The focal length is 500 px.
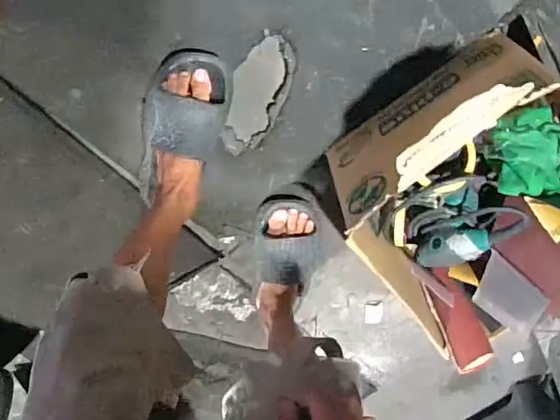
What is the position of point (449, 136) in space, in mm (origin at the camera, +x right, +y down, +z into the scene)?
(203, -83, 557)

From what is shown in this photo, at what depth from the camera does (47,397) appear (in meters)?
0.340

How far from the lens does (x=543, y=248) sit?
24.08 inches

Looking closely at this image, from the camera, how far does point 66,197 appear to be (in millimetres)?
795

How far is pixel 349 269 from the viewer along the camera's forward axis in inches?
36.39

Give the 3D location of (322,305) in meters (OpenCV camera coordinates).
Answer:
(0.089, 0.189, 0.991)

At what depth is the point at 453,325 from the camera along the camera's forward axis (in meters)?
0.742

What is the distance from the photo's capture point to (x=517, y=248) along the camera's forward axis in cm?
64.6

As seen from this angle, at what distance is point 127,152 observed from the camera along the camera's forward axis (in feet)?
2.391

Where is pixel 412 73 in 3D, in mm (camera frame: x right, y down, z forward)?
(208, -202, 720)

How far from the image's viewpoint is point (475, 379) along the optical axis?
4.052ft

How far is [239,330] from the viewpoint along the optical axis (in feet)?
3.378
